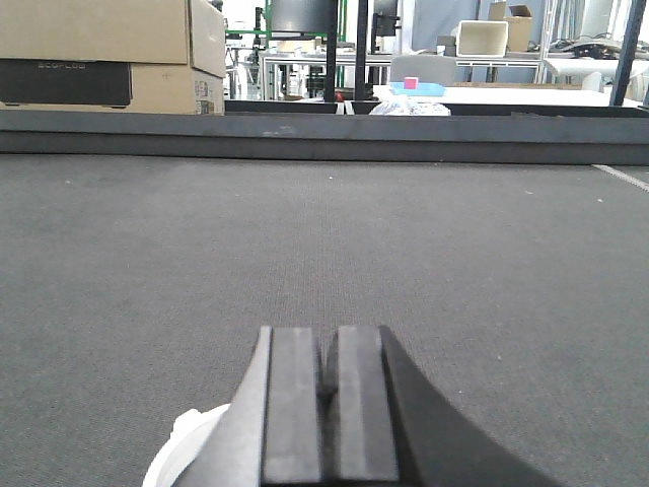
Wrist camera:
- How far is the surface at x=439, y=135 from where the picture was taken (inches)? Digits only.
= 35.9
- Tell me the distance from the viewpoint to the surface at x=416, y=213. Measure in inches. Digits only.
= 26.9
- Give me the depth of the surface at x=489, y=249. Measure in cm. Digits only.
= 57.8
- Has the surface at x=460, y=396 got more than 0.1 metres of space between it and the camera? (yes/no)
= Yes
